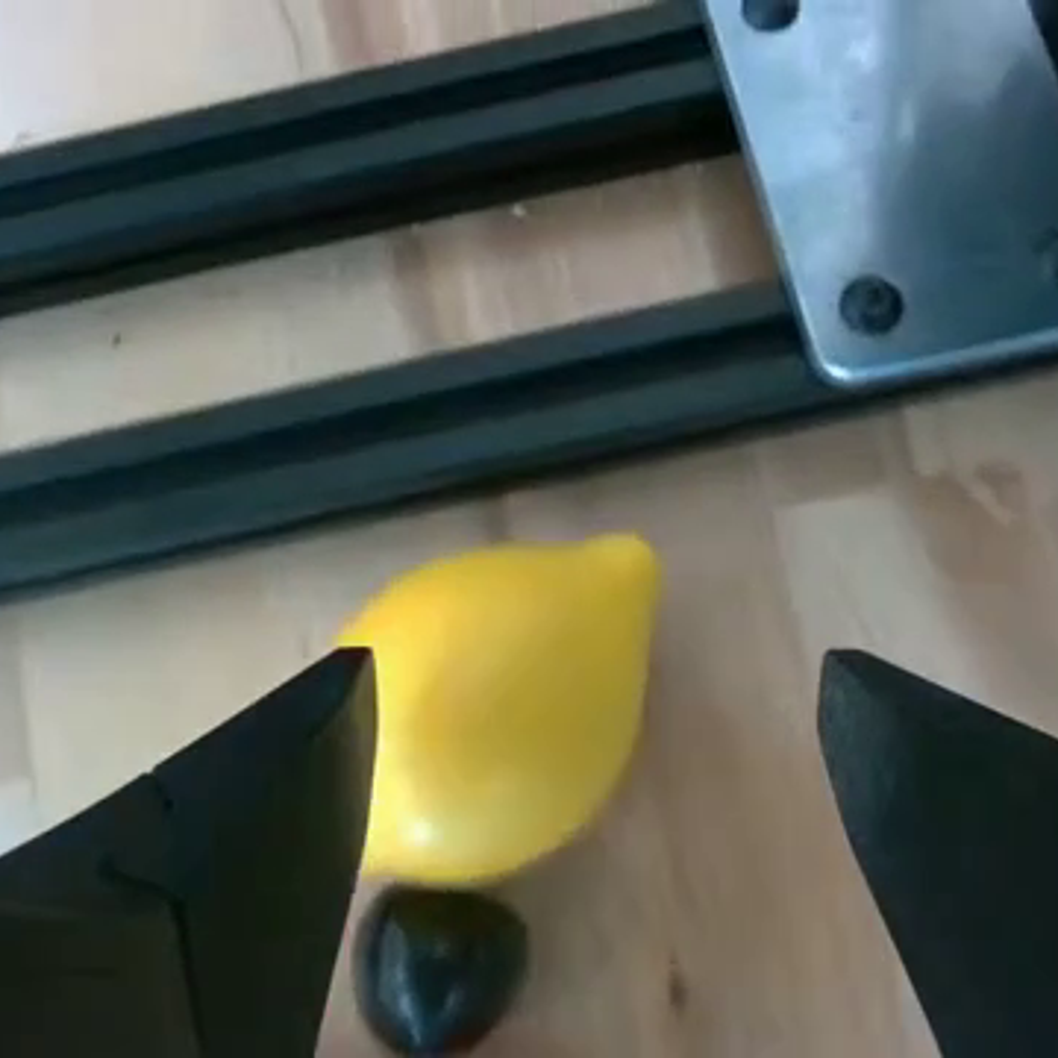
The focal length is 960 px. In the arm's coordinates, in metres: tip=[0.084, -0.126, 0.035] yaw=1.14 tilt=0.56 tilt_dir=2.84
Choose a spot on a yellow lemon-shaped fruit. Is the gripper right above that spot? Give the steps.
Yellow lemon-shaped fruit: at (492, 706)
Spot straight below the gripper: (627, 698)
Offset right in the picture ≈ -0.018 m
Offset up in the picture ≈ -0.001 m
Picture right, in the arm's axes = (cos(yaw), sin(yaw)) = (cos(1.14), sin(1.14)) = (0.418, 0.909)
Picture up, in the arm's axes = (-sin(yaw), cos(yaw)) = (-0.909, 0.418)
Move = offset right × picture right + offset up × picture up = -0.018 × (0.418, 0.909) + (-0.001) × (-0.909, 0.418) = (-0.007, -0.017) m
Goal = tip + move = (0.084, -0.126) + (-0.007, -0.017) = (0.077, -0.143) m
Distance to move = √((-0.007)² + (-0.017)²) = 0.018 m
Lined up (within 0.02 m)? 0.018 < 0.02, so yes
